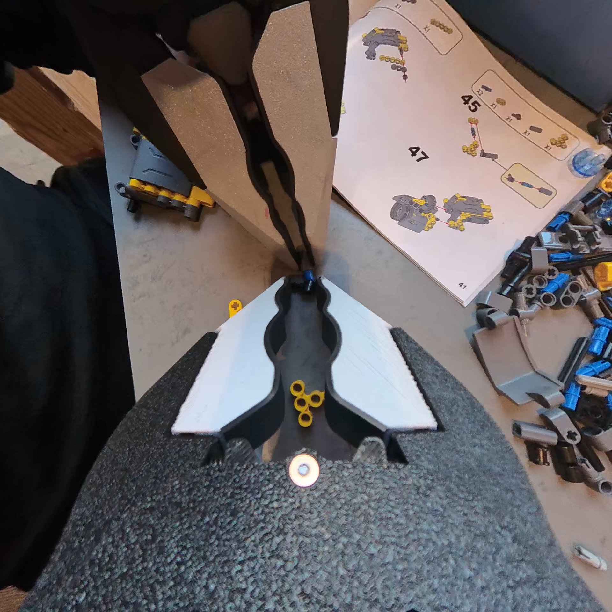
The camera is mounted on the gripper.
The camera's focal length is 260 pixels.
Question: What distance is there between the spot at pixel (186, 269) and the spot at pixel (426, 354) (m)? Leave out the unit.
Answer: 0.145

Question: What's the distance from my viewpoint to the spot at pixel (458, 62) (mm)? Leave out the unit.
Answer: 158

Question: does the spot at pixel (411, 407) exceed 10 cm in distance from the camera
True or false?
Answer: false

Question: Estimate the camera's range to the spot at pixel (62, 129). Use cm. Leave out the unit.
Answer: 69.0

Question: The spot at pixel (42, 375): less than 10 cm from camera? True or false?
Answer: false

